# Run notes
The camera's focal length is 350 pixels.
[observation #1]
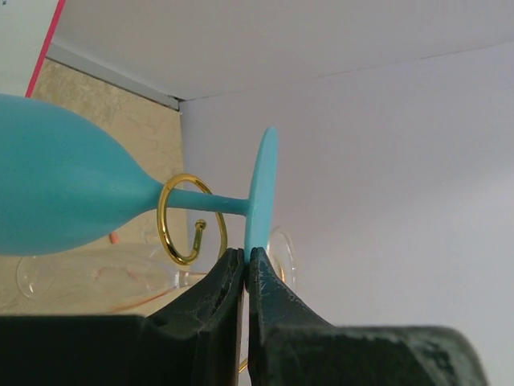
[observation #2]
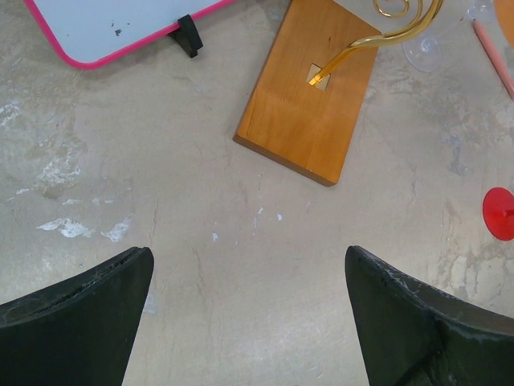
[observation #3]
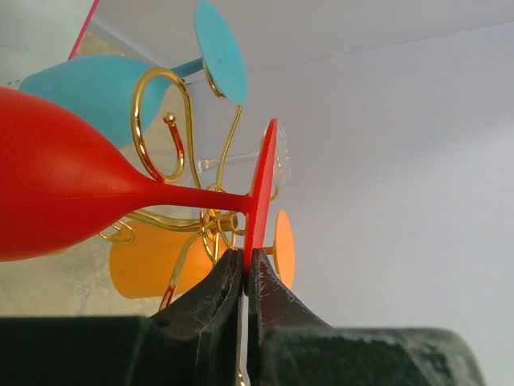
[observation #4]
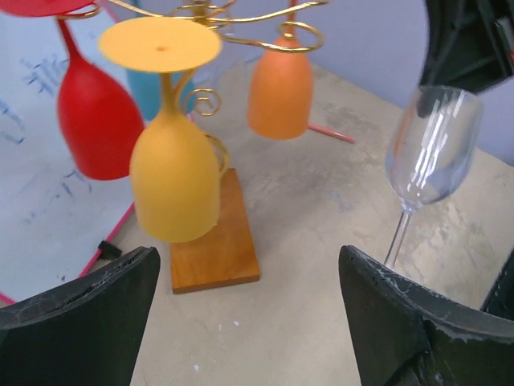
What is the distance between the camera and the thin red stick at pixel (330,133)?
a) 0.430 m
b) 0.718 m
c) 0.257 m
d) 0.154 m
b
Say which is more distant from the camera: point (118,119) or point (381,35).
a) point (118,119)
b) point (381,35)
b
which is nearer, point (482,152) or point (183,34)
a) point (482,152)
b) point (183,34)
b
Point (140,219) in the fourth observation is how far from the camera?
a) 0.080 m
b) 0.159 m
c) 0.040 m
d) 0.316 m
d
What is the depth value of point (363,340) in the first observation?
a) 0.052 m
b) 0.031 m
b
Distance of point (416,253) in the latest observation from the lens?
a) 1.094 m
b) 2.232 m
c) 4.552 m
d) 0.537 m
d
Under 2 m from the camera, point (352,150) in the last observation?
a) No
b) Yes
b
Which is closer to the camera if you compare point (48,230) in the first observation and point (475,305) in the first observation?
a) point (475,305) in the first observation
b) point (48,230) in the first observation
b
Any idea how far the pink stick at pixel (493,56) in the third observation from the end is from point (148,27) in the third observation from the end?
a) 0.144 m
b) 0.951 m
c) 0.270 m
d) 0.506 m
d
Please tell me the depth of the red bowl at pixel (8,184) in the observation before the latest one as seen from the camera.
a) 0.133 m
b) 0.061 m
a
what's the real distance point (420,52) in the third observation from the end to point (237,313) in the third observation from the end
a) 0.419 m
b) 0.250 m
a
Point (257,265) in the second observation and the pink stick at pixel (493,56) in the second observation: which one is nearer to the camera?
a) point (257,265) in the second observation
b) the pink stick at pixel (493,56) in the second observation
a
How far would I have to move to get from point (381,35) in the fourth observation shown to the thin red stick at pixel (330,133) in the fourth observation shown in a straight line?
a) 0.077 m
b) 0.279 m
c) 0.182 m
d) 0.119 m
b
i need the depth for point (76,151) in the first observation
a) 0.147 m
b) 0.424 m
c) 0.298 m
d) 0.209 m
a
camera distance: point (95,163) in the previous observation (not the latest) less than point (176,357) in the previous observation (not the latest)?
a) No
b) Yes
a
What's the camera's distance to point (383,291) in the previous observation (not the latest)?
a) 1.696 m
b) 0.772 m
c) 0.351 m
b
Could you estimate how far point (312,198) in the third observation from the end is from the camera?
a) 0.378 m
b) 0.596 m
a
